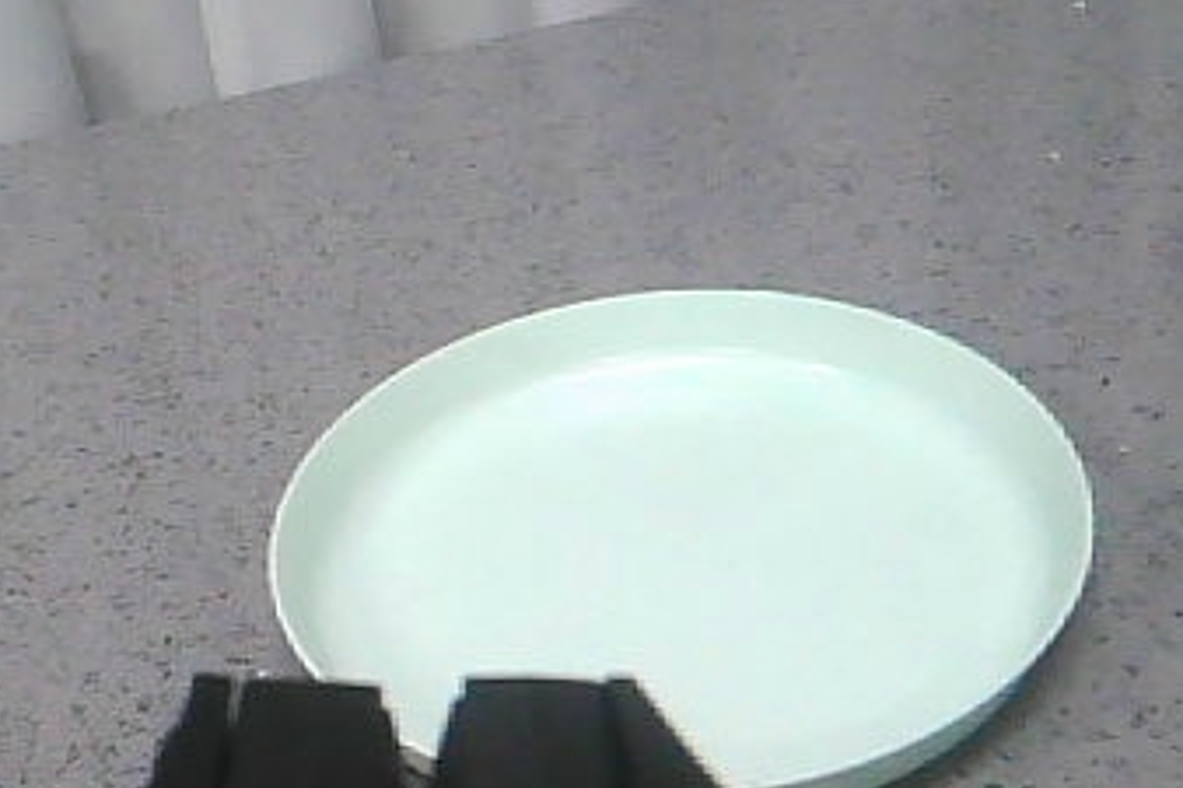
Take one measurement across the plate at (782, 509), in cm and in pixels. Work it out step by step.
Actual size ≈ 18.1 cm
Opposite edges: (290, 481), (1072, 602)
Size in pixels = √((1072 - 290)² + (602 - 481)²) = 791 px
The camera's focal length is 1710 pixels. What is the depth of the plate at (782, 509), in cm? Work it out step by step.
Depth = focal length × actual size / size in pixels = 1710 × 18.1 / 791 = 39.1 cm
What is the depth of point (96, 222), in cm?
61.2
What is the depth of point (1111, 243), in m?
0.492
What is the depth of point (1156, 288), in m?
0.469
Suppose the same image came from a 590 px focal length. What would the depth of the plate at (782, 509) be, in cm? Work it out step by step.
Depth = focal length × actual size / size in pixels = 590 × 18.1 / 791 = 13.5 cm
